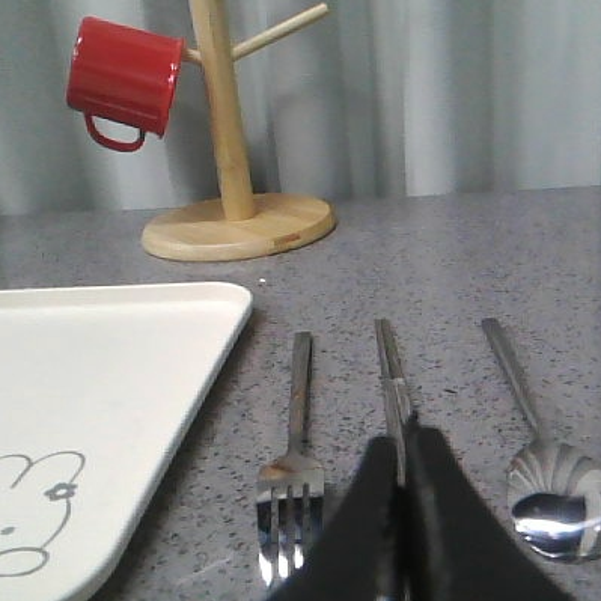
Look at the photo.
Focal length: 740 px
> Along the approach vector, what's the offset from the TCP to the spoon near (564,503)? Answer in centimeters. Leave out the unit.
11.0
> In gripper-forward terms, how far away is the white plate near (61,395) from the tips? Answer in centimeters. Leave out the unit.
21.4
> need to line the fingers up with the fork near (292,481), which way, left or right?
left
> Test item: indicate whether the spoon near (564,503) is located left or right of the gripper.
right
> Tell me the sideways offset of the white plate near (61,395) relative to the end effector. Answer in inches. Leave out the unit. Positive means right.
-6.4
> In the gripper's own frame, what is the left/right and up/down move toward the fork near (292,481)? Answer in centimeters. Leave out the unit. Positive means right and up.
[-3.8, -8.3]
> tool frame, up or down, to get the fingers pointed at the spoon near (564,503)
down
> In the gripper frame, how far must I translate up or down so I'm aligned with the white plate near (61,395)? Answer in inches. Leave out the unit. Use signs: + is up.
-4.0
